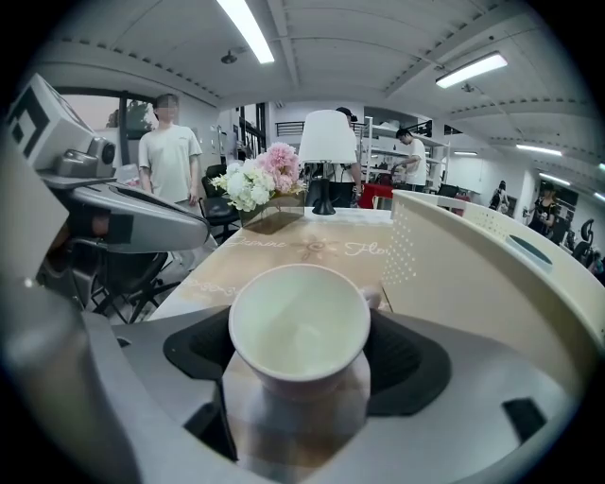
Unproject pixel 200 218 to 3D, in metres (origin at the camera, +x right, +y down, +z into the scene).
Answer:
(-0.086, -0.018, 0.105)

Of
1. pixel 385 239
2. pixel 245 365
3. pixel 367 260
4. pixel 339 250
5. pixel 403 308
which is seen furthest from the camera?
pixel 385 239

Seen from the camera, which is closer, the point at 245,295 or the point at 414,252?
the point at 245,295

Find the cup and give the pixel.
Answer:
(299, 327)

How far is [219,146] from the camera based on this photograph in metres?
2.27

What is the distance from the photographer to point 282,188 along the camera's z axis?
1.100 ft

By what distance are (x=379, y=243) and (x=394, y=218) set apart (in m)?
0.19

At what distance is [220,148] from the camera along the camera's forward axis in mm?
2313

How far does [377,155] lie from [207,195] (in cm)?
330.2

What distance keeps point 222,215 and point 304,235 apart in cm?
180.5

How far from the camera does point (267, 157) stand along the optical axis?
0.30m

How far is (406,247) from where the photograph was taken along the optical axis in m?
0.14

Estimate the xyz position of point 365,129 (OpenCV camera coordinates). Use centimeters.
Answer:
(129.8, -230.9, 238.2)

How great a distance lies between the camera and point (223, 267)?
255mm

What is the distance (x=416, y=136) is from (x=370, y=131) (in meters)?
1.07

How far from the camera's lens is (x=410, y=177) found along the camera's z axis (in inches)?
69.99

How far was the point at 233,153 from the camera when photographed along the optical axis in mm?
2833

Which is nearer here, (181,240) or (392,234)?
(181,240)
